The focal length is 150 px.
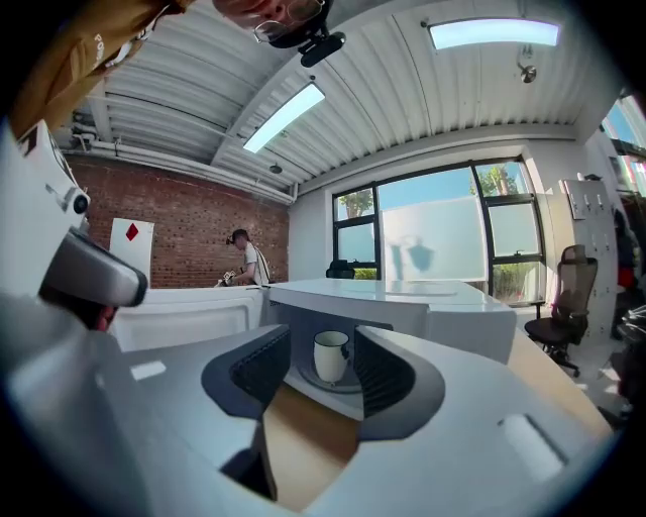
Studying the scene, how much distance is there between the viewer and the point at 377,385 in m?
0.064

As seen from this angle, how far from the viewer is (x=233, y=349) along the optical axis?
5.7 centimetres

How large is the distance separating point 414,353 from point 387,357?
12 mm

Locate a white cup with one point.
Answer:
(330, 356)

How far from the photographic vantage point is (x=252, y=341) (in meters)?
0.067

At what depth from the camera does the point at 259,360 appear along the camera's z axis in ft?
0.209

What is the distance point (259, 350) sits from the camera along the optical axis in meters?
0.065

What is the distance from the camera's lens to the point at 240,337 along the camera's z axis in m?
0.068

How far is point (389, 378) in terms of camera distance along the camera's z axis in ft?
0.183

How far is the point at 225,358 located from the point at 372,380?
0.074 m

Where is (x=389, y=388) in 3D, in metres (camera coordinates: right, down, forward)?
(0.031, 0.064, 0.055)

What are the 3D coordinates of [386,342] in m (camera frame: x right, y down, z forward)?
(0.030, 0.042, 0.064)

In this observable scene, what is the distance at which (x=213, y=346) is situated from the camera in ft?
0.181
